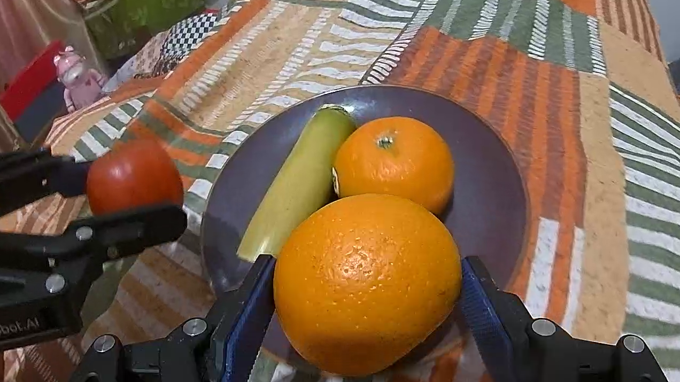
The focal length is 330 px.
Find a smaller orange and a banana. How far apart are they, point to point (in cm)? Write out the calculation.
Smaller orange: pixel (395, 164), depth ≈ 15.8 cm
Banana: pixel (299, 182), depth ≈ 17.6 cm
Offset across the image ≈ 5.1 cm
Depth offset = 17.6 - 15.8 = 1.8 cm
Straight-line distance = √(offset across the image² + depth offset²) = √(5.1² + 1.8²) = 5.4 cm
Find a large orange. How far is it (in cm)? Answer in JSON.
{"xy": [368, 284], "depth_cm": 8.8}
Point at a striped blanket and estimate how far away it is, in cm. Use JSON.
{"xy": [563, 148], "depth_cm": 20.7}
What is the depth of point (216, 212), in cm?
19.7
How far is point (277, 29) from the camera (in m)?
0.333
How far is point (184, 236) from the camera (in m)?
0.198
